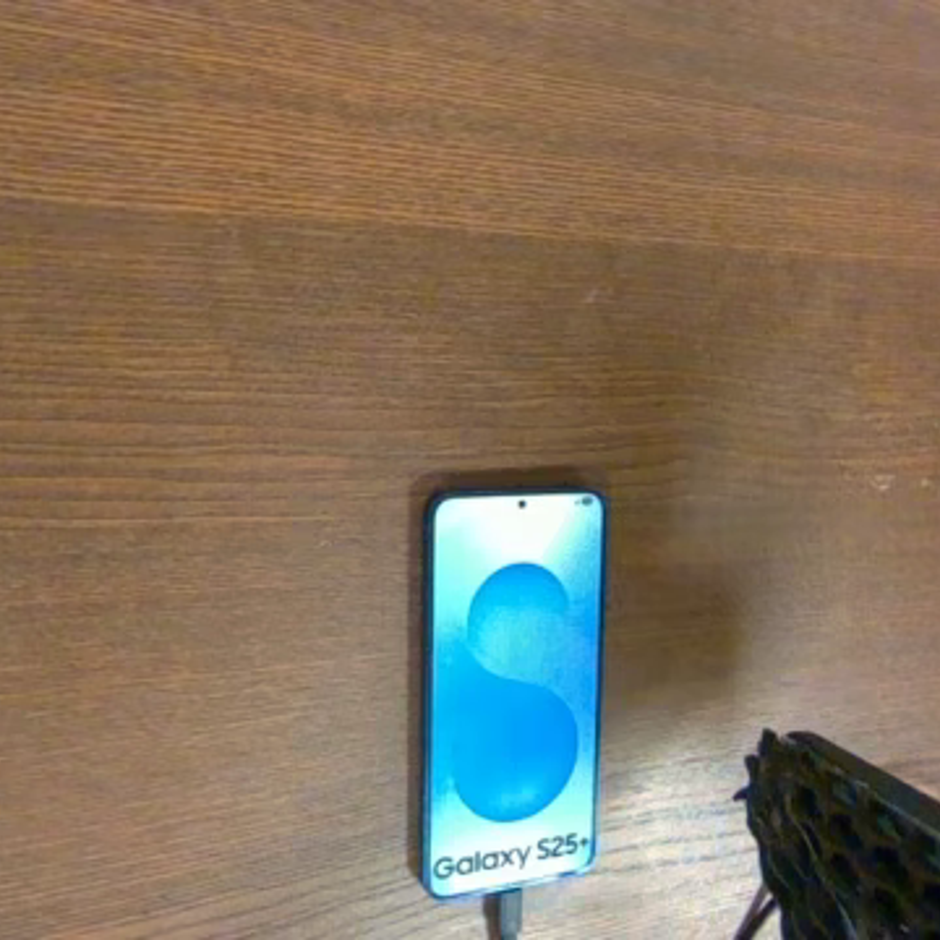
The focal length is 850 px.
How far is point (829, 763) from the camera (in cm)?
8.4
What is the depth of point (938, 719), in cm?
42.5
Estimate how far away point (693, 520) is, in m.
0.362
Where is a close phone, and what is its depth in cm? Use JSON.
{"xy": [518, 544], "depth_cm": 32.2}
